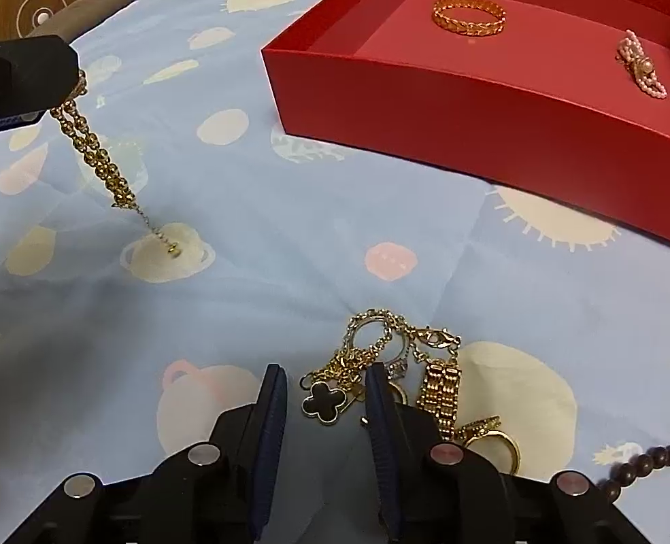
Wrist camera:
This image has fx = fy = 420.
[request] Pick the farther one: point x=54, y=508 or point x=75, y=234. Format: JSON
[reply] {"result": "point x=75, y=234"}
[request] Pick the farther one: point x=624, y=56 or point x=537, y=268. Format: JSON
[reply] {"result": "point x=624, y=56"}
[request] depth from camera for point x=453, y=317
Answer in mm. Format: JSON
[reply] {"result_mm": 141}
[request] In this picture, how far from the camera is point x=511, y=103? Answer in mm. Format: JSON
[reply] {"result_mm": 134}
